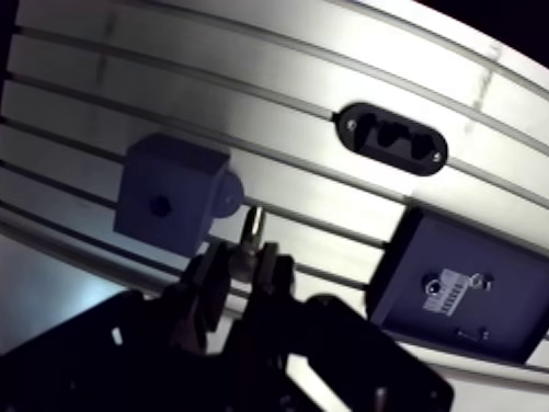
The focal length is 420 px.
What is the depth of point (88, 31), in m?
0.33
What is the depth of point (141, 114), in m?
0.36
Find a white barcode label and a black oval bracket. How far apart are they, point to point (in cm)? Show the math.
White barcode label: pixel (443, 302), depth ≈ 42.5 cm
Black oval bracket: pixel (387, 137), depth ≈ 33.5 cm
Offset across the image ≈ 17.3 cm
Depth offset = 42.5 − 33.5 = 9.0 cm
Distance = √(offset across the image² + depth offset²) = √(17.3² + 9.0²) = 19.5 cm
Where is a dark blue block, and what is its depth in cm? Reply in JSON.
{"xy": [180, 187], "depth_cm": 31.0}
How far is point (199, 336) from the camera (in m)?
0.14
